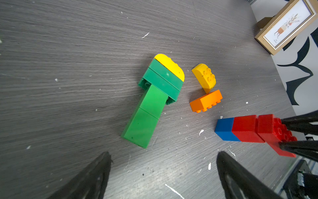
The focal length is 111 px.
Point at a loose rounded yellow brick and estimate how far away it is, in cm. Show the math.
Pixel: (204, 77)
Edges: (197, 65), (212, 88)
Size in the image = sqrt((212 - 197)^2 + (88 - 65)^2) = 27 px
Real size ≈ 5.8 cm
Depth = focal length * real size / size in the image = 111 * 5.8 / 27 = 23.8 cm
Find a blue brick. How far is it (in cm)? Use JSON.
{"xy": [223, 129], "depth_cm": 22.5}
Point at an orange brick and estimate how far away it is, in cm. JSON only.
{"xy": [205, 101], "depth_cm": 20.4}
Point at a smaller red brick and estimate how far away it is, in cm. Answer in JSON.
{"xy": [246, 128], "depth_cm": 19.1}
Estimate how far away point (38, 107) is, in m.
0.125
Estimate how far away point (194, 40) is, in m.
0.291
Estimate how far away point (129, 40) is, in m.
0.202
